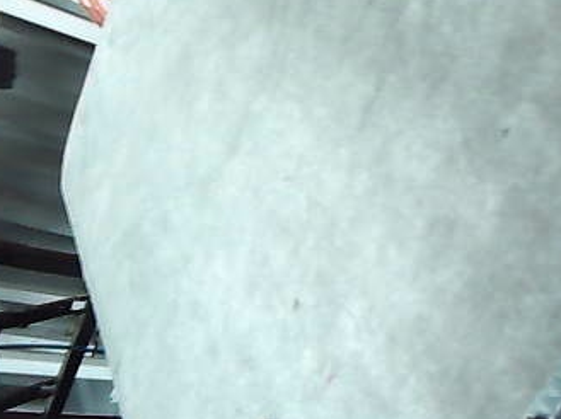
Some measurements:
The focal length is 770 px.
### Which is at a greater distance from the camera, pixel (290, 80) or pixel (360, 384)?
Pixel (290, 80).

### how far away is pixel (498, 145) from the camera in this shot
21.7 centimetres.

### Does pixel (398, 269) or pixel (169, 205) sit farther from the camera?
Pixel (169, 205).

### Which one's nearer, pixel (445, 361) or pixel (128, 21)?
Pixel (445, 361).

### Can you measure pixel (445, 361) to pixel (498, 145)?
6.4 centimetres.

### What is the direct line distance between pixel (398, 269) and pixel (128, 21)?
44.2 centimetres.

